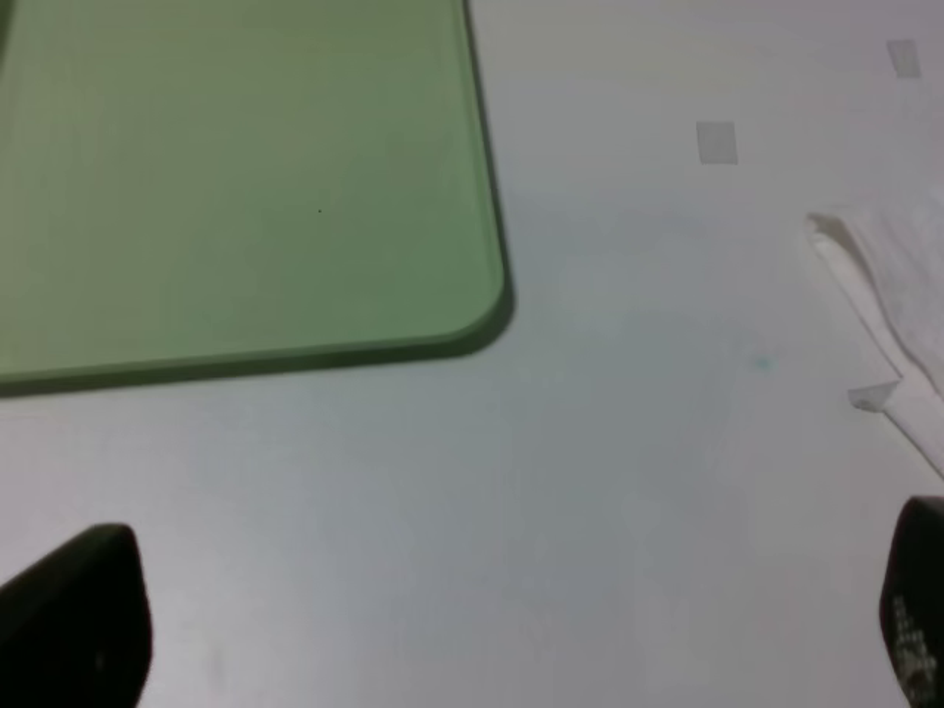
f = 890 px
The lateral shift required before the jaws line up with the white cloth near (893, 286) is 7.5 in to the right.
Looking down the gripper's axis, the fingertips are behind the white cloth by 11.7 in.
